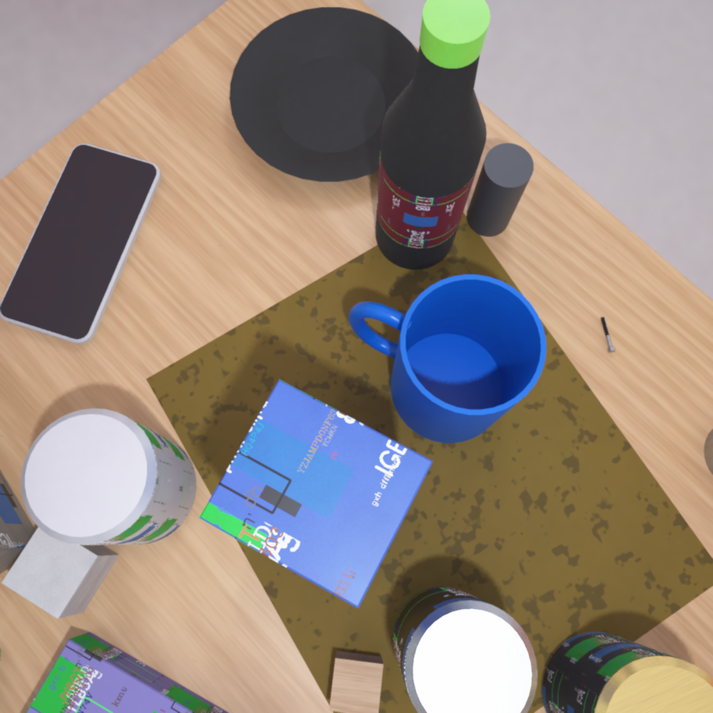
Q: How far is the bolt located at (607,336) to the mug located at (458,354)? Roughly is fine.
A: 110 millimetres.
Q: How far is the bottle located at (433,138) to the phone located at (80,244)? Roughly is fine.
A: 291 millimetres.
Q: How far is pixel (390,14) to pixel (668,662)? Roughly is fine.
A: 1417 millimetres.
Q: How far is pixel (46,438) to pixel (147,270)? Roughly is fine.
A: 180 millimetres.
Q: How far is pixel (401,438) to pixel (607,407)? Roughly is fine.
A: 149 millimetres.
